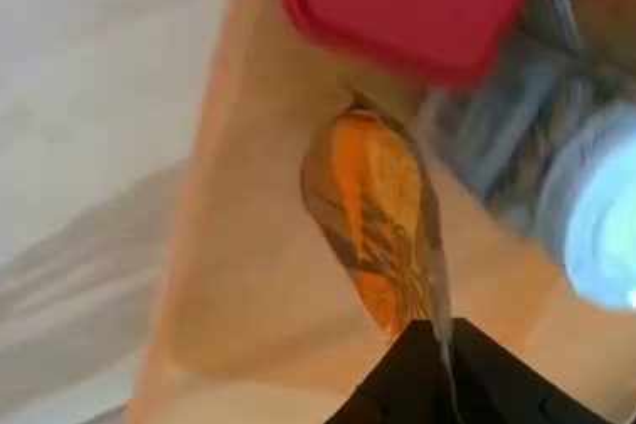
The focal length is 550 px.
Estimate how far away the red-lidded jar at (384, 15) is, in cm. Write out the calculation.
True size ≈ 4.6 cm
Edge pixels: (288, 15), (515, 15)
Size in the image = 515 - 288 = 227 px
Distance from the camera = focal length · true size / size in the image = 550 · 4.6 / 227 = 11.1 cm
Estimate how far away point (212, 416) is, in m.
0.25
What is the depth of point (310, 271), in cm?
22.9
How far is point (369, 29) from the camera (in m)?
0.11
